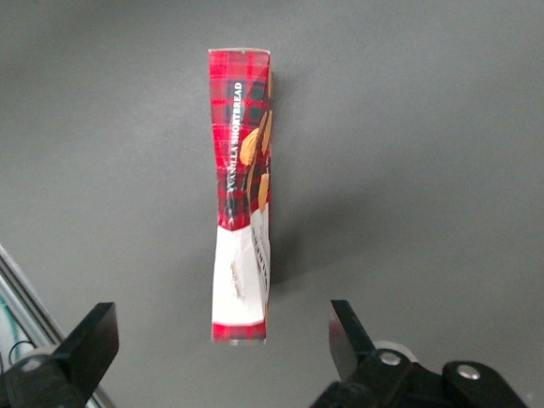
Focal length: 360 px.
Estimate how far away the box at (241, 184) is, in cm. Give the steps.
Physical span ≈ 20.8 cm
Opposite edges: (240, 48), (243, 339)
Span in the image = √((243 - 240)² + (339 - 48)²) = 291 px
Depth = focal length × physical span / span in the image = 360 × 20.8 / 291 = 25.7 cm
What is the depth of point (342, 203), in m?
0.352
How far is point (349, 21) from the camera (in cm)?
32.6
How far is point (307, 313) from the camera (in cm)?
37.0
